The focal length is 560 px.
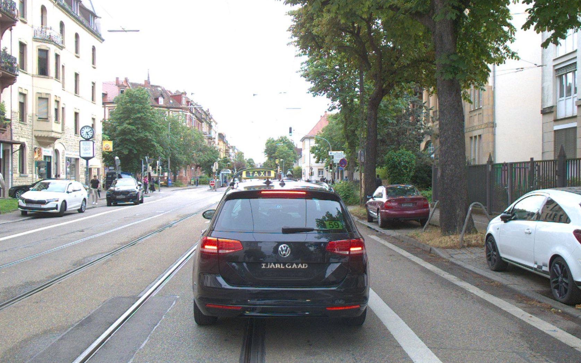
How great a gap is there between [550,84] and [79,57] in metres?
39.9

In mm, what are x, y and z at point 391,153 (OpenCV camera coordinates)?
(6633, -1778, 37074)

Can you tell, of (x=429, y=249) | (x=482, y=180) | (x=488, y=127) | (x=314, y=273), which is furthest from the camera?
(x=488, y=127)

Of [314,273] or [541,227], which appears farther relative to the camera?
[541,227]

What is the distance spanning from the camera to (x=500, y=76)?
123 ft

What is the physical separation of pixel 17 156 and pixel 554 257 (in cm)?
3822

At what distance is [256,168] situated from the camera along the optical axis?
19.0 ft

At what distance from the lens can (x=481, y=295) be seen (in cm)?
785

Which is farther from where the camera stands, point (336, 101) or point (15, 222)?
point (336, 101)

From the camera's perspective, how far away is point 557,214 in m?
7.98

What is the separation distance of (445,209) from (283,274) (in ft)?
32.4

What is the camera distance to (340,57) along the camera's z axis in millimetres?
28172

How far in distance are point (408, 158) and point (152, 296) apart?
3085cm

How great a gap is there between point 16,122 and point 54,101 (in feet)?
15.3

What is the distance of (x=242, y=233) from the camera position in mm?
5032

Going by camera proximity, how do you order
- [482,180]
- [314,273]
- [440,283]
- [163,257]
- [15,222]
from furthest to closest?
[482,180] → [15,222] → [163,257] → [440,283] → [314,273]

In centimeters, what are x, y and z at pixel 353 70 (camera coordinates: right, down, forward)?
(321, -537, 2832)

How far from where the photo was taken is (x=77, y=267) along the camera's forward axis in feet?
31.7

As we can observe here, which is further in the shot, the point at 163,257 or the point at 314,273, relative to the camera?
the point at 163,257

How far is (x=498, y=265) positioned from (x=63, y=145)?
44021 mm

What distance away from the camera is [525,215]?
9.30 m

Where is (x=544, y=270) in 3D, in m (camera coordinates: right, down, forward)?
(3.79, 1.27, 8.41)

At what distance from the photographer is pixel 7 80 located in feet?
119
